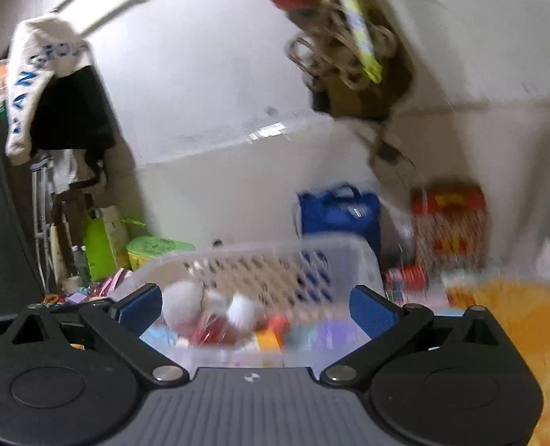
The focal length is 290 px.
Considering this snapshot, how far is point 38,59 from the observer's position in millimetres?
661

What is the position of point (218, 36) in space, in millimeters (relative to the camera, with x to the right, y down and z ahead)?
(-186, -642, 853)

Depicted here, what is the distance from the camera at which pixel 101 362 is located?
53mm

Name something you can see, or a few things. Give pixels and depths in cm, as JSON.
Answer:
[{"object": "basket", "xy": [260, 259], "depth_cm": 35.9}]

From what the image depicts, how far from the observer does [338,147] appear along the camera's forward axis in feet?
2.948

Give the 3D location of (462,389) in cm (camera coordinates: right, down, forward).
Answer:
(3.9, 3.4, 4.4)

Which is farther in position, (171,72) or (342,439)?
(171,72)

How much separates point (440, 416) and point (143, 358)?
0.065m

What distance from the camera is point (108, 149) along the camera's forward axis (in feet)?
3.632

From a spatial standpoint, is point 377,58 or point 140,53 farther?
point 140,53

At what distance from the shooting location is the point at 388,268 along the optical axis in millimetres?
956

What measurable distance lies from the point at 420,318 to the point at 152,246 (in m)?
1.155

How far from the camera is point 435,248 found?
0.872 meters

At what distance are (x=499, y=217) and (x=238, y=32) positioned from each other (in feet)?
3.601

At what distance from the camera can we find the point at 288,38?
80.9 cm

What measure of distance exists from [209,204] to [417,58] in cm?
88.8

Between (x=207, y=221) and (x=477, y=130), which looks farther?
(x=207, y=221)

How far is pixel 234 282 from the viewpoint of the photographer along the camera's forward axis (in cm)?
37.1
